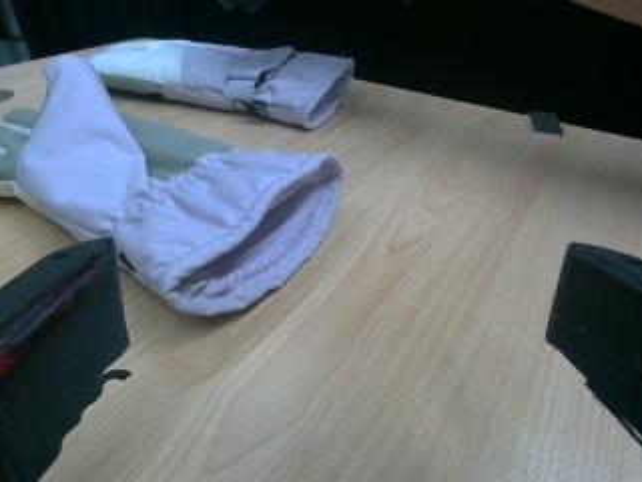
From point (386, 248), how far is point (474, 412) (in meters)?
0.09

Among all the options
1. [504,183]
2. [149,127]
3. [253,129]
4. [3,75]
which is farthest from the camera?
[3,75]

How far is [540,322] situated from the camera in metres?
0.18

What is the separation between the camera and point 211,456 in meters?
0.13

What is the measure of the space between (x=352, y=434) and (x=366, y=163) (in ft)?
0.64

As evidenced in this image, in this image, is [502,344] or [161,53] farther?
[161,53]

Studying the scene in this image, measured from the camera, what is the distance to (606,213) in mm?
258

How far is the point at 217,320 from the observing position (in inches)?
6.80

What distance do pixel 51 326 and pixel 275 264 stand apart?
0.426 feet

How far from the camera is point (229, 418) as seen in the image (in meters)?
0.14

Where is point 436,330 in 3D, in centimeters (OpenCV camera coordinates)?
(4.6, 3.6, 17.6)

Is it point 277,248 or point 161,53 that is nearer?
point 277,248

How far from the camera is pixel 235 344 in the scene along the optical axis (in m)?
0.16

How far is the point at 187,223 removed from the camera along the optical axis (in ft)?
0.56

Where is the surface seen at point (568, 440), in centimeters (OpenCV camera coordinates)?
(7.8, 6.3, 14.2)

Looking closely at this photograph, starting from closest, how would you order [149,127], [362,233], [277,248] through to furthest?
[277,248] → [362,233] → [149,127]

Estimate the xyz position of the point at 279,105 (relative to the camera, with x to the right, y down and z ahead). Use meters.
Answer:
(-0.031, -0.101, 0.324)

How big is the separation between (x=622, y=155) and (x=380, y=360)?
0.27 meters

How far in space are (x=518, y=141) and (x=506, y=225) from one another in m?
0.12

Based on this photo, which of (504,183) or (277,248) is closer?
(277,248)

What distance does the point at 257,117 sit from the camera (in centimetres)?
35.2

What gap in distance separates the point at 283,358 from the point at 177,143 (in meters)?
0.14

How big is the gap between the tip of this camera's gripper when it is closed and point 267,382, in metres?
0.06

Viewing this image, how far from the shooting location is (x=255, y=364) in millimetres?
157

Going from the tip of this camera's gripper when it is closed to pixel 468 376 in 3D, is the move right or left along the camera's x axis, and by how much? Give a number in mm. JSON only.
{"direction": "right", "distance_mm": 50}

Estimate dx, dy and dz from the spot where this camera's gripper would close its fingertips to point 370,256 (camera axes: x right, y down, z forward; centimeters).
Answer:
(2.1, 0.0, 9.9)

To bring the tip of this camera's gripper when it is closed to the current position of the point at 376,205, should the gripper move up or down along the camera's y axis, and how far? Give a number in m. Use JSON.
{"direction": "up", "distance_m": 0.028}
